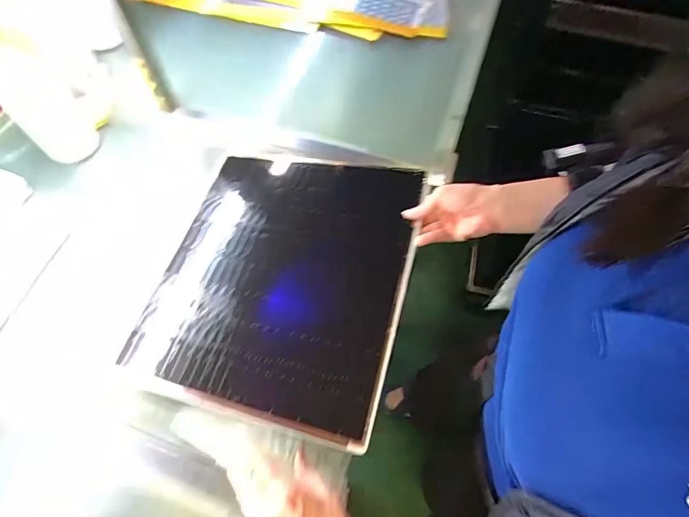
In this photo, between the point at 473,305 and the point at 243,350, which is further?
the point at 473,305

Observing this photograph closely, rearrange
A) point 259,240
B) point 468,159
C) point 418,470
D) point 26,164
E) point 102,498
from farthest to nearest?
1. point 468,159
2. point 418,470
3. point 26,164
4. point 259,240
5. point 102,498

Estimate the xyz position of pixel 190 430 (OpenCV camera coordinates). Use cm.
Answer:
(-18.4, 20.6, 47.9)

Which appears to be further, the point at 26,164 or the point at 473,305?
the point at 473,305

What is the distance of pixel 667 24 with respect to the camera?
136.8 centimetres

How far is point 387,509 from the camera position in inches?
44.18

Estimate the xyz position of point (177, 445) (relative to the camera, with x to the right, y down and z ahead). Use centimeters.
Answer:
(-19.6, 22.0, 46.9)

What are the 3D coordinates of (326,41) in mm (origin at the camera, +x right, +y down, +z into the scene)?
(-40, -485, 892)

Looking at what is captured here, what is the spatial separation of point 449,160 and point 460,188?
9.92 inches

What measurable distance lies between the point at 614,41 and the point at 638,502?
1.661m

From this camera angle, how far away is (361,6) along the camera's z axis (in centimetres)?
87.5

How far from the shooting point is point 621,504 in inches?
7.16

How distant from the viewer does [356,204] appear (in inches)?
22.43

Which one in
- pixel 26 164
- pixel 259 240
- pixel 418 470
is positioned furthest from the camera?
pixel 418 470

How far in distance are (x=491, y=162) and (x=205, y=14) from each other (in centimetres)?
117.6

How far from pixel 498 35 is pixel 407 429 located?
47.76 inches

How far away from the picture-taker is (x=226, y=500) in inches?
17.51

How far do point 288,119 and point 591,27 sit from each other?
3.405 feet

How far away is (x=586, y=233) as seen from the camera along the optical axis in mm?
260

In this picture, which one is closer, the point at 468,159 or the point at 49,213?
the point at 49,213

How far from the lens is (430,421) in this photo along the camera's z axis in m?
1.210

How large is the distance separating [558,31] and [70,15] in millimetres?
1324

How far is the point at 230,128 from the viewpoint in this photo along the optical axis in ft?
2.480
